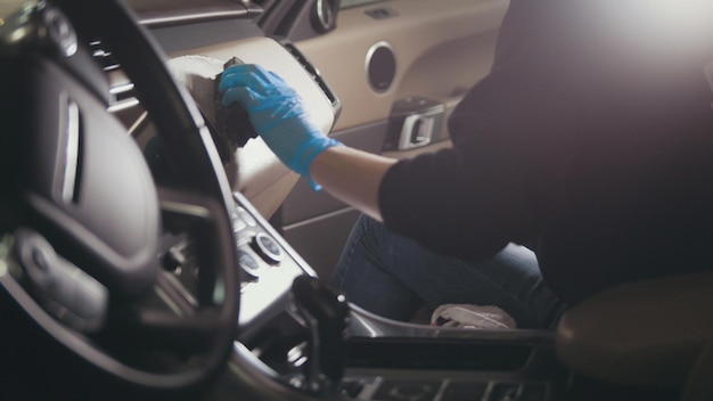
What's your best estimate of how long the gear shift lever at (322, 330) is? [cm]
roughly 13cm

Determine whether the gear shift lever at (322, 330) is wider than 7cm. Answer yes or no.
no

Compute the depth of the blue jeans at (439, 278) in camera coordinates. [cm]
roughly 244cm

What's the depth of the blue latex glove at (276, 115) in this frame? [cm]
roughly 219cm

